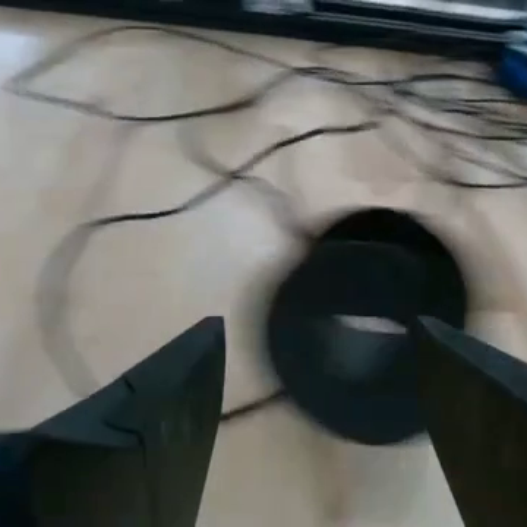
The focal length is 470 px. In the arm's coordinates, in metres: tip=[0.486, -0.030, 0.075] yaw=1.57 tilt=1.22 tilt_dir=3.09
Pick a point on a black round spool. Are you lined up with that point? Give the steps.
Black round spool: at (379, 271)
Going straight down, the gripper lands at: (276, 486)
Offset right in the picture ≈ 0.050 m
Offset up in the picture ≈ 0.102 m
Picture right, in the arm's axes = (cos(yaw), sin(yaw)) = (cos(1.57), sin(1.57)) = (0.001, 1.000)
Picture up, in the arm's axes = (-sin(yaw), cos(yaw)) = (-1.000, 0.001)
Move = offset right × picture right + offset up × picture up = 0.050 × (0.001, 1.000) + 0.102 × (-1.000, 0.001) = (-0.102, 0.050) m
Goal = tip + move = (0.486, -0.030) + (-0.102, 0.050) = (0.384, 0.020) m
Length of the move = √((-0.102)² + 0.050²) = 0.114 m
Lined up (within 0.02 m)? 0.114 ≥ 0.02, so no
